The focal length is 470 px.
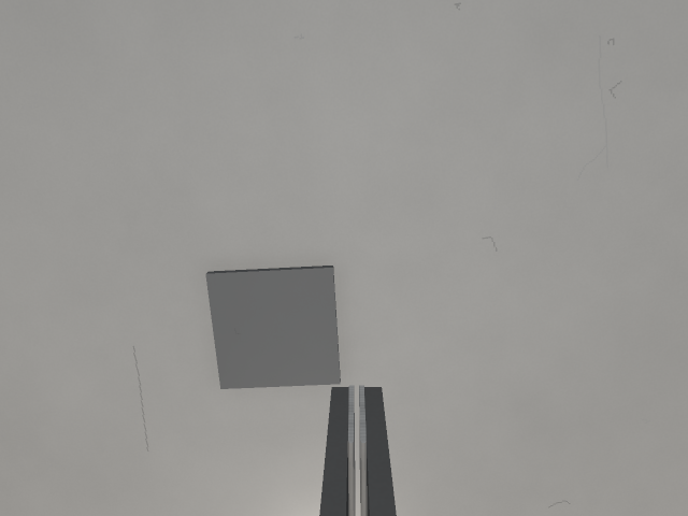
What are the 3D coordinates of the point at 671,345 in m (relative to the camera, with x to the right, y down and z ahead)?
(0.129, 0.035, 0.187)

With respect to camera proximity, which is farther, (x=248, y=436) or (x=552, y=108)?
(x=248, y=436)

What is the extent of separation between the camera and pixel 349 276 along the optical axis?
183 mm

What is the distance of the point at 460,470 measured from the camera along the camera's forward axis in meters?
0.202

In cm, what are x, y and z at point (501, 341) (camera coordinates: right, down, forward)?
(6.2, 3.3, 18.8)

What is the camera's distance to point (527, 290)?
0.183 m

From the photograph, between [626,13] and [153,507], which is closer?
[626,13]

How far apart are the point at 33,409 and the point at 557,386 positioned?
21.7 cm

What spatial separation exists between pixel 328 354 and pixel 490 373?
0.066m

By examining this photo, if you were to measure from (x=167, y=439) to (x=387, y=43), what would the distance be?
179 millimetres

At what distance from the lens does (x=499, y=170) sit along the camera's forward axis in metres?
0.172

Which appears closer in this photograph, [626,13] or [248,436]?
[626,13]

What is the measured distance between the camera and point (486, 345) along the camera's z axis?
0.188 m

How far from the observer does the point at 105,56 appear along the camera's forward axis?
0.165 meters

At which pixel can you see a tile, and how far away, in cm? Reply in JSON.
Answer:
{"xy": [274, 327], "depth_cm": 18.4}

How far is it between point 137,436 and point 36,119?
5.17 inches

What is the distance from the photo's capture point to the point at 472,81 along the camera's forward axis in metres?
0.165

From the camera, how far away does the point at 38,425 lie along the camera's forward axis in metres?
0.200
